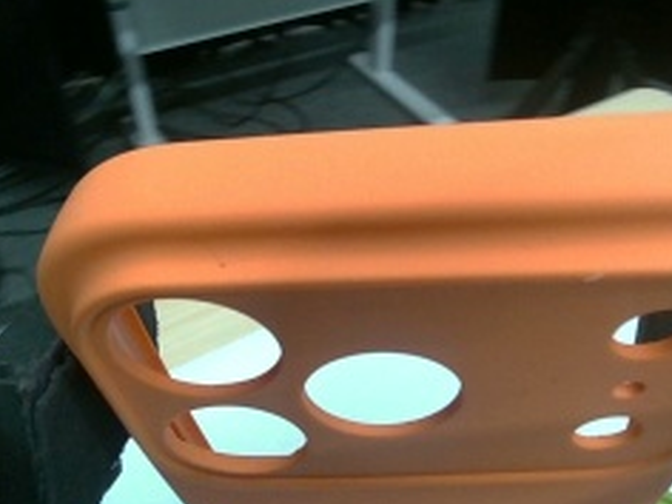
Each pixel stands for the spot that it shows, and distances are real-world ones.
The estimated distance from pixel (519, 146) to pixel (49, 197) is 1.641 meters.
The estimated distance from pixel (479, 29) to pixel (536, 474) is 2.308 meters.
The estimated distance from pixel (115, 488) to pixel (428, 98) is 1.715 meters.
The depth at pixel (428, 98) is 1.869 meters.
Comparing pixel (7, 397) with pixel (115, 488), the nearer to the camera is pixel (7, 397).
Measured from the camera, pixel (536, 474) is 0.079 meters away.
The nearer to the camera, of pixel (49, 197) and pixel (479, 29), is pixel (49, 197).
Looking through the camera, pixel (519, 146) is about 0.053 meters away.
